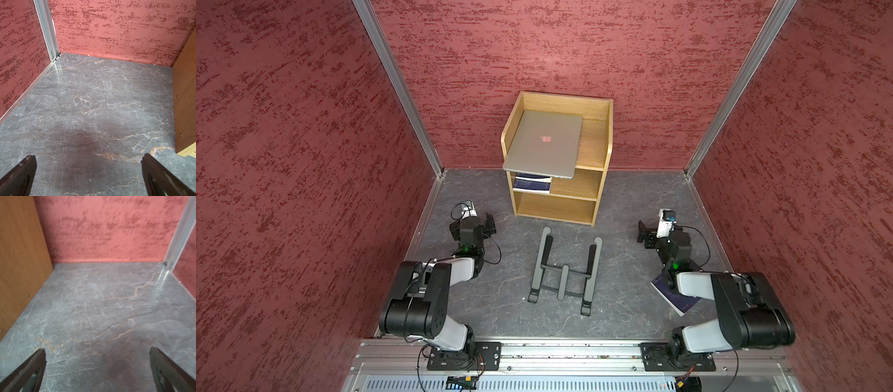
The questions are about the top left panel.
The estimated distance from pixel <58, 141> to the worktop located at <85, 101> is 10.3cm.
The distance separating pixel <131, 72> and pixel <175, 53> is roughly 15.8cm.
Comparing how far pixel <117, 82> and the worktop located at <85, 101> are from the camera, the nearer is the worktop located at <85, 101>.
